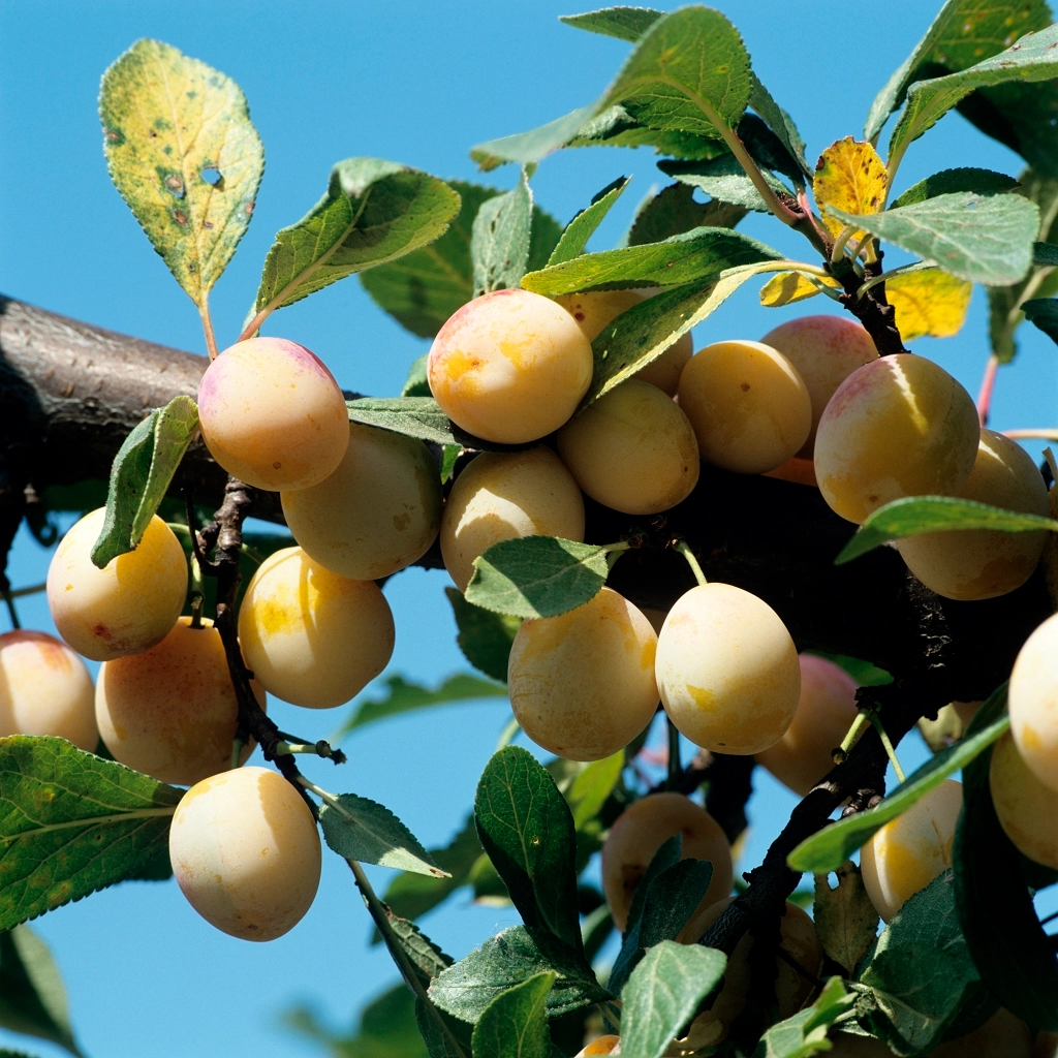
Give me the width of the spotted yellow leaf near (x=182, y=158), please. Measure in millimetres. I'd estimate 30 millimetres.
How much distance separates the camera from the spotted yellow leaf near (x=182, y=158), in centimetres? 34.1 centimetres.
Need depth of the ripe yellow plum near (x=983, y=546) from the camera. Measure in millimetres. Approximately 298 millimetres.
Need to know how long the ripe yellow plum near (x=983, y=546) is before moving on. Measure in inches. I'd say 1.2 inches.
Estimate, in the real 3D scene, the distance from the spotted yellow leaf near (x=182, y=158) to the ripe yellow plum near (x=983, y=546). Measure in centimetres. The distance is about 17.1 centimetres.
